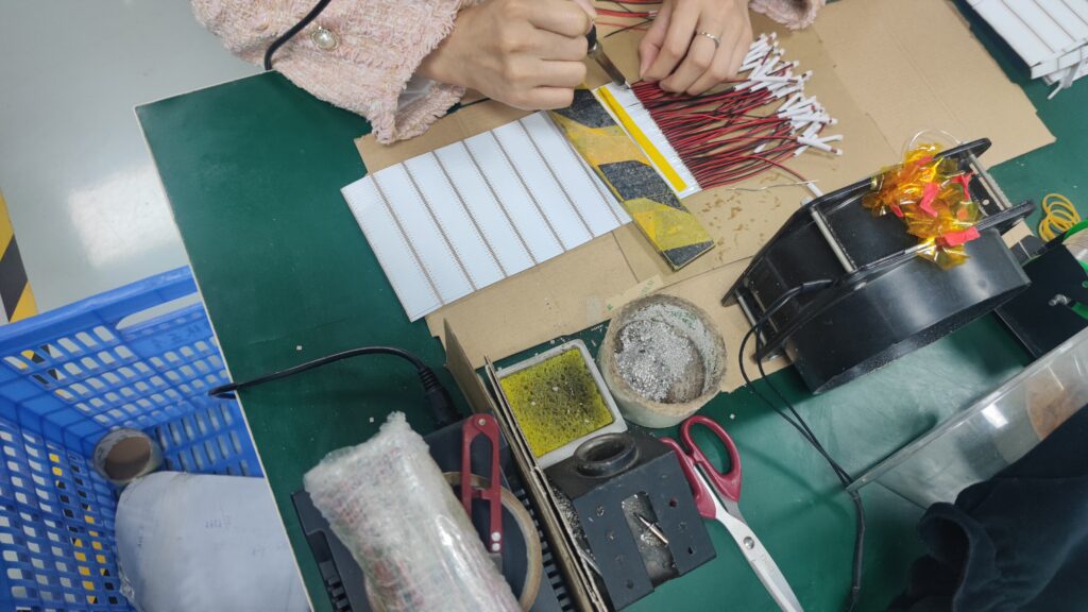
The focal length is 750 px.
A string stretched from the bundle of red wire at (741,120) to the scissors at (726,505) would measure 27cm.
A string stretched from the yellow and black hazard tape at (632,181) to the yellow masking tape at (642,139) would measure 4cm.
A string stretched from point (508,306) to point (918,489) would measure 28cm.
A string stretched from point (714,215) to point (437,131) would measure 20cm.
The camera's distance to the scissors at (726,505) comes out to 46cm.
